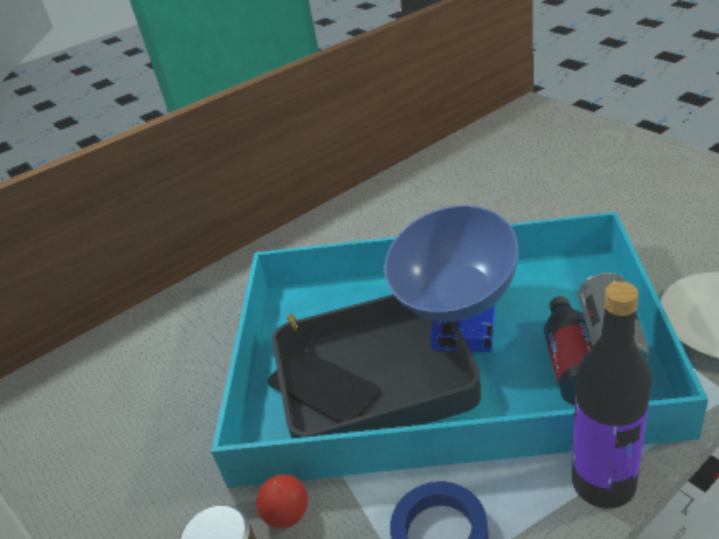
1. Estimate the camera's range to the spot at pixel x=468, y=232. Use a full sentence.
The camera depth at the spot at pixel x=468, y=232 is 108.5 cm.
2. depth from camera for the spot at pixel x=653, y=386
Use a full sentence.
The z-distance from the camera to the spot at pixel x=653, y=386 is 93.4 cm.
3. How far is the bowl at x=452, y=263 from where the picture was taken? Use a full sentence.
The bowl at x=452, y=263 is at a depth of 109.6 cm.
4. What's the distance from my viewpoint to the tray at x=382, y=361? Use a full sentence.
The tray at x=382, y=361 sits 104.8 cm from the camera.
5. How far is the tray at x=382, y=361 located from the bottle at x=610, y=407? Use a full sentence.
The vector from the tray at x=382, y=361 to the bottle at x=610, y=407 has a length of 40.7 cm.
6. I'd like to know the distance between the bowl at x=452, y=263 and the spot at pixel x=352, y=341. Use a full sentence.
Taking depth into account, the bowl at x=452, y=263 and the spot at pixel x=352, y=341 are 19.5 cm apart.
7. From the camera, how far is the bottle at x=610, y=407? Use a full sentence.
The bottle at x=610, y=407 appears at a camera distance of 70.5 cm.
